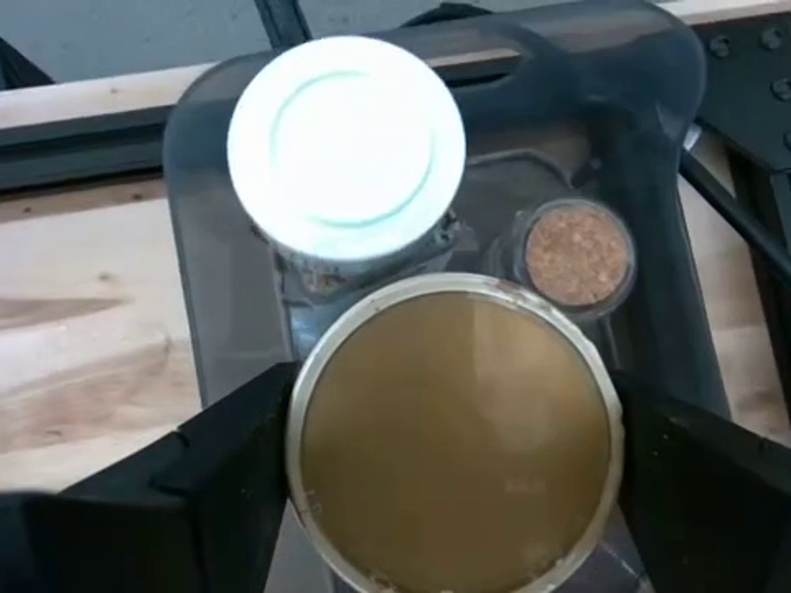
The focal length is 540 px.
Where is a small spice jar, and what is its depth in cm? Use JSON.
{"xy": [577, 252], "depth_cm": 15.4}
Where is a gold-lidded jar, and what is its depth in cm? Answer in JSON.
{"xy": [449, 429], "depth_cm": 9.4}
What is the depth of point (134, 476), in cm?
6.3
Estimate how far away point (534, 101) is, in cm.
19.8
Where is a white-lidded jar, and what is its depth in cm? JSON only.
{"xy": [348, 147], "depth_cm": 10.1}
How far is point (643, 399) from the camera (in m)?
0.088
